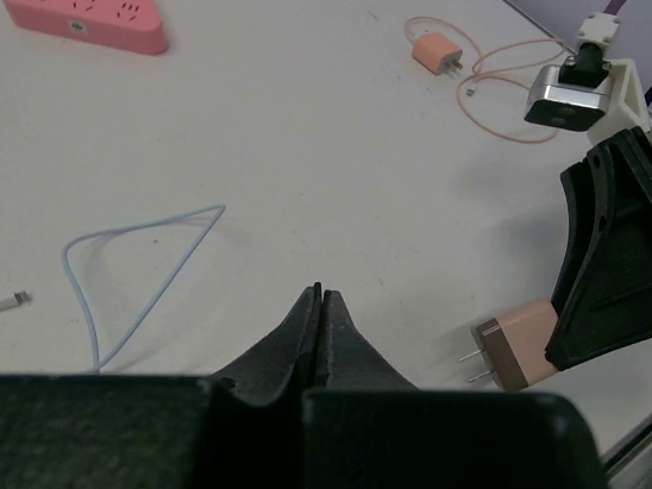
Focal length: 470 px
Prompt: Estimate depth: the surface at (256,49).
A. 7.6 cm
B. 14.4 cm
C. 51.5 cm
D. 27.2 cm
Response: C.

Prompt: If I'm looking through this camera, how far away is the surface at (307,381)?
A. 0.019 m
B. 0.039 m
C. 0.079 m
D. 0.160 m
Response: C.

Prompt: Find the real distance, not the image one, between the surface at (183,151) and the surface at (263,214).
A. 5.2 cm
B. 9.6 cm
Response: B.

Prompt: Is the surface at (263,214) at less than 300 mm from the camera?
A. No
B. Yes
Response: A.

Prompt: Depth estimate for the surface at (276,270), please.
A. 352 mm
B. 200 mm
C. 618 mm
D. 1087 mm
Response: A.

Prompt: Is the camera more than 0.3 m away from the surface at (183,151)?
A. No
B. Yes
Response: B.

